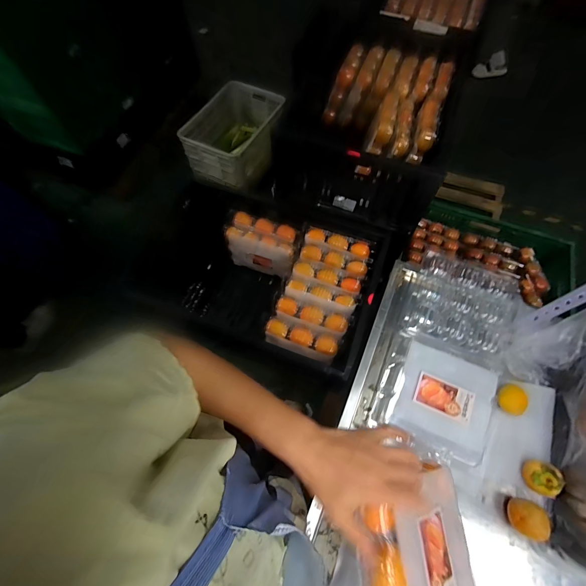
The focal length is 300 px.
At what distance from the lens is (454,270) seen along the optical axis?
668 mm

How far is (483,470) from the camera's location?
522 mm

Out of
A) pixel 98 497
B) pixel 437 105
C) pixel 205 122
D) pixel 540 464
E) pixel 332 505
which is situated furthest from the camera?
pixel 205 122

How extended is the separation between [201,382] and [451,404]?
0.46 metres

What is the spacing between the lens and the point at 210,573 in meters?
0.19

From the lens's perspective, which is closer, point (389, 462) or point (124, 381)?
point (124, 381)

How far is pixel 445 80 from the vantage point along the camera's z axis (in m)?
0.85

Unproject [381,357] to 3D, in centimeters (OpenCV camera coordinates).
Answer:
(18.7, 13.7, 62.2)

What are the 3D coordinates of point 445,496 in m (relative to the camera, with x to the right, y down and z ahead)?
(0.208, 0.277, 0.402)

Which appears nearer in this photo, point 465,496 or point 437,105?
point 465,496

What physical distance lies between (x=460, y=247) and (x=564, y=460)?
82.7cm

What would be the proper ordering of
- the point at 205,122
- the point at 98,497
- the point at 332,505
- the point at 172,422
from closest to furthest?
the point at 98,497 < the point at 172,422 < the point at 332,505 < the point at 205,122

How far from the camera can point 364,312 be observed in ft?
2.29

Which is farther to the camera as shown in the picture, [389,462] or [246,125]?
[246,125]

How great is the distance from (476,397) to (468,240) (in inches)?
32.03

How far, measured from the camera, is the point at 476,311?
639 mm

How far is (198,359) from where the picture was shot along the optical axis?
347 millimetres

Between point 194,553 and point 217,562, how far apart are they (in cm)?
2.1

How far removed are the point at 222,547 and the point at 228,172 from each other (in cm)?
192.7

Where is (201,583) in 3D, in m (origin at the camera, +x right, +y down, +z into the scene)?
(-0.056, 0.176, 0.179)

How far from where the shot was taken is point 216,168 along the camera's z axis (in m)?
1.91

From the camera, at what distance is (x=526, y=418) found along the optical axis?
21.92 inches

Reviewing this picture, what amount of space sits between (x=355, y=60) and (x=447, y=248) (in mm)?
714
